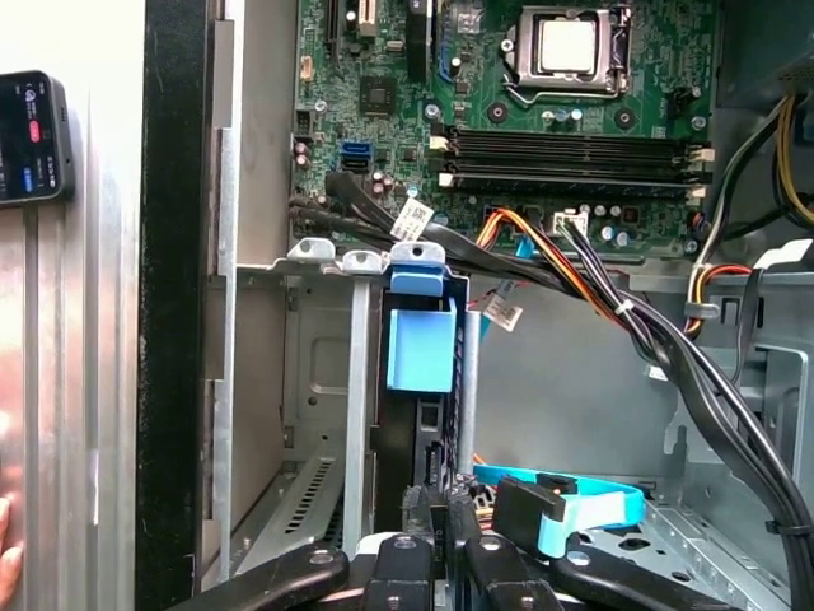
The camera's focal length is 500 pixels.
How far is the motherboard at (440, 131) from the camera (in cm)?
29.3
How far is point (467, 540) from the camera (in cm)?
11.4
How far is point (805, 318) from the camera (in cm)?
21.4
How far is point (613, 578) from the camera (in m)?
0.100
